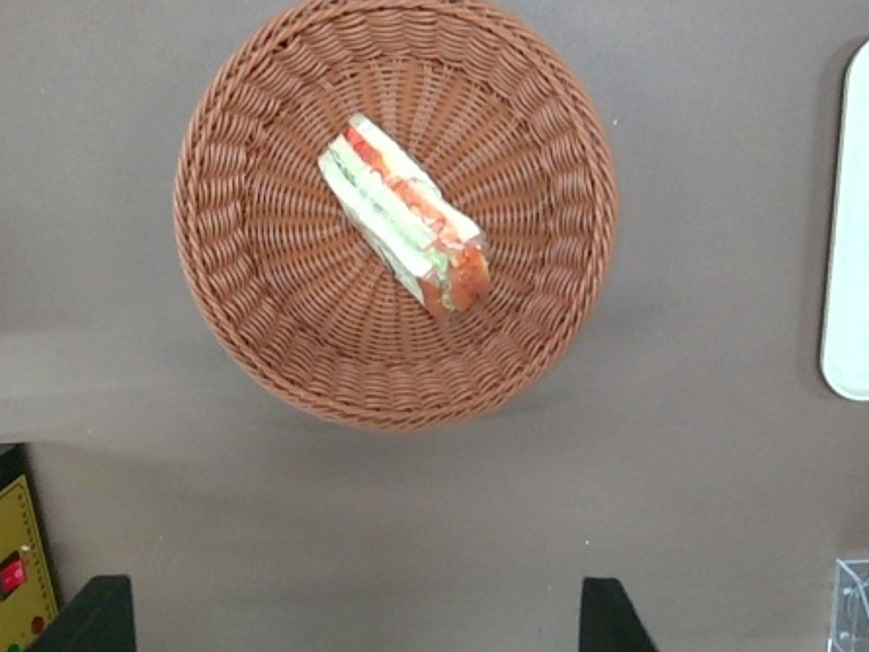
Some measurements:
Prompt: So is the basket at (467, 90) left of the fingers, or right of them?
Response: Easy: right.

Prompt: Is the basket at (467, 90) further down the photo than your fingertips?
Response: No.

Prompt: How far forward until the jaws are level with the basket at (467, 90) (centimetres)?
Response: Approx. 39.0 cm.

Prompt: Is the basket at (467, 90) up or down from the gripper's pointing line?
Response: Shift up.

